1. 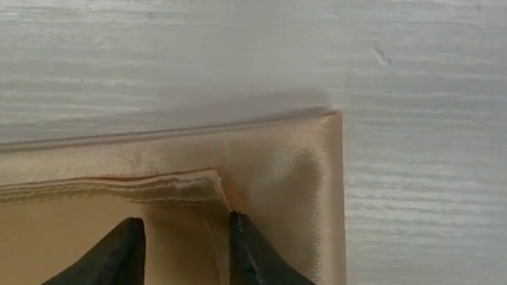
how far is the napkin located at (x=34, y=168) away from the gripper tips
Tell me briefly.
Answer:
It's 5 centimeters.
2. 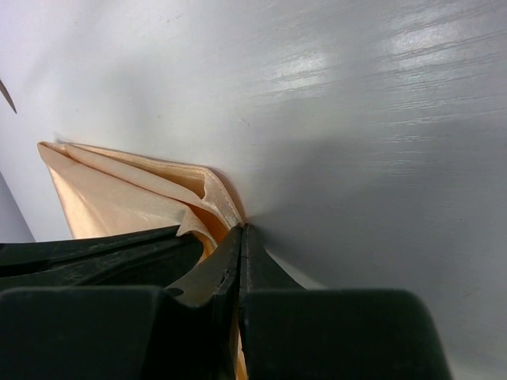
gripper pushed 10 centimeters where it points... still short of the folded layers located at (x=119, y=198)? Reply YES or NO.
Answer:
NO
